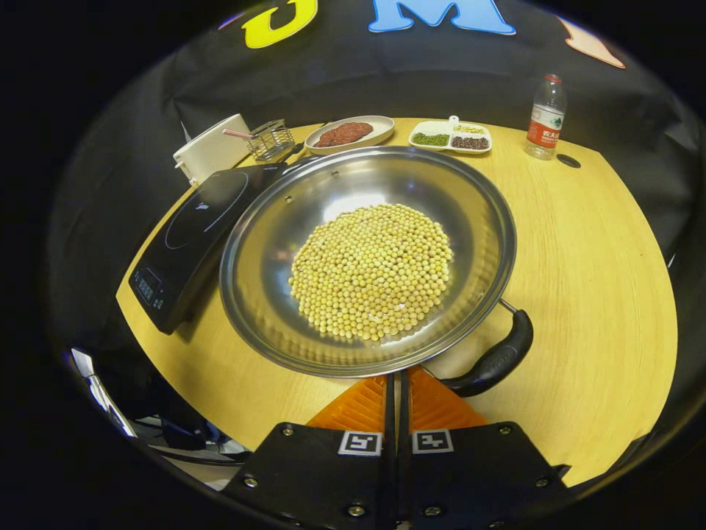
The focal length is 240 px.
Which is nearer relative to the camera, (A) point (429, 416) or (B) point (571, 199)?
(A) point (429, 416)

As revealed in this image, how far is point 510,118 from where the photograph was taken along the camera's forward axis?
377 millimetres

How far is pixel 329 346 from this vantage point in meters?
0.181

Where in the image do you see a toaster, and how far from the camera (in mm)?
(212, 151), 488 mm

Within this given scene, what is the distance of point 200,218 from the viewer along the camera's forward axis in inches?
13.71

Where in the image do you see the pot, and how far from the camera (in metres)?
[363, 258], 0.236 metres

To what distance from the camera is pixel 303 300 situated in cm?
22.5

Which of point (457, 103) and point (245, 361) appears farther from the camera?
point (457, 103)

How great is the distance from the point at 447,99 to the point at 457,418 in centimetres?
66.8

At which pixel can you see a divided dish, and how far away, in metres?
(451, 136), 0.383 metres

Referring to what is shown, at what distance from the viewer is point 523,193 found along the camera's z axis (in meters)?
0.275

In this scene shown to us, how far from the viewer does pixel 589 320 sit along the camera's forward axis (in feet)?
0.486

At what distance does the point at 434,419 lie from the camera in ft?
0.243

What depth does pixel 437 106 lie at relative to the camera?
0.448m

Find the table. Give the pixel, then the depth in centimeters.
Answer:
(584, 294), 16.7 centimeters

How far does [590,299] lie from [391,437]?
10.58 inches

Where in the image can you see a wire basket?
[269,140]

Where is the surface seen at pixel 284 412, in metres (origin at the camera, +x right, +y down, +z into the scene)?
(-0.076, 0.163, 0.186)

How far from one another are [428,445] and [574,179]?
499mm

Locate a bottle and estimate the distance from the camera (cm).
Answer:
[546, 118], 22.7 cm

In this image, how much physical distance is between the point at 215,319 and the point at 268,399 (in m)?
0.146

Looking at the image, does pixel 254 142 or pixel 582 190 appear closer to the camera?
pixel 582 190

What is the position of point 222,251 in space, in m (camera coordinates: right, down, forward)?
(-0.194, -0.023, 0.310)
